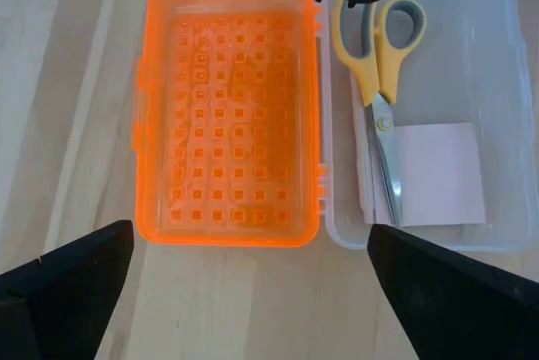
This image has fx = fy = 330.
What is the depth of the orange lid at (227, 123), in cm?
26.0
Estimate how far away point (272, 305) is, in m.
0.255
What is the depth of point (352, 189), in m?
0.256
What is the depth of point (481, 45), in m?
0.259
